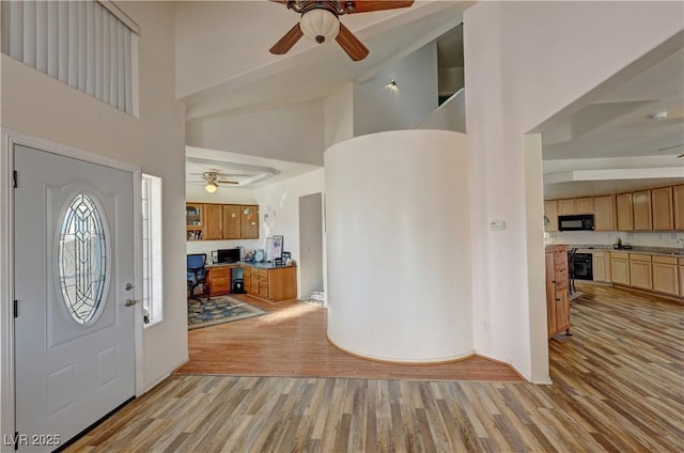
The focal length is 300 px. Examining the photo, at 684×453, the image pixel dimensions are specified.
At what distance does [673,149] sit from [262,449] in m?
6.75

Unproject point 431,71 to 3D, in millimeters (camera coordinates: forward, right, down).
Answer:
(6621, 1991, -3469)

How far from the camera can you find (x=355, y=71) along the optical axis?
488 cm

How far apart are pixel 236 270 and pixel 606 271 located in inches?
374

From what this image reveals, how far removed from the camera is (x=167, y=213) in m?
3.27

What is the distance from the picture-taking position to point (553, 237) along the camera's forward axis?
8734mm

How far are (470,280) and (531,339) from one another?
85 centimetres

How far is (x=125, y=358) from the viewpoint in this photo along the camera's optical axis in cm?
272

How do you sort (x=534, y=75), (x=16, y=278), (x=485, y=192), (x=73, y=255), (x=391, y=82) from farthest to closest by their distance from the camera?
1. (x=391, y=82)
2. (x=485, y=192)
3. (x=534, y=75)
4. (x=73, y=255)
5. (x=16, y=278)

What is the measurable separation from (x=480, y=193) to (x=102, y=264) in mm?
3886

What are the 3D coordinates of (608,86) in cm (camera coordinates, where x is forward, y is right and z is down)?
(200, 180, -95)

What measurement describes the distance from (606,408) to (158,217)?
4.54 m

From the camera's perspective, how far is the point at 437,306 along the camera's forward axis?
11.3 ft

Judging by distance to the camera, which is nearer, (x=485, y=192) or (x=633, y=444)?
(x=633, y=444)

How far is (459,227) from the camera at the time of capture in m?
3.52

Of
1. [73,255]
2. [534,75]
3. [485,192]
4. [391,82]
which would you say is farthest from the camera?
[391,82]

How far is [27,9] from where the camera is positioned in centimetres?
208

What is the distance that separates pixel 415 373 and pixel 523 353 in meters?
1.12

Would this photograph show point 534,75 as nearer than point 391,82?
Yes

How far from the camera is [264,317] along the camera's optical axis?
534cm

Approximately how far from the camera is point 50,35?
7.22 ft

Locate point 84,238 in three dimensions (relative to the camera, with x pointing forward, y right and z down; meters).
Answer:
(2.40, -2.08, 0.10)

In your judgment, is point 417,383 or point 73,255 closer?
point 73,255
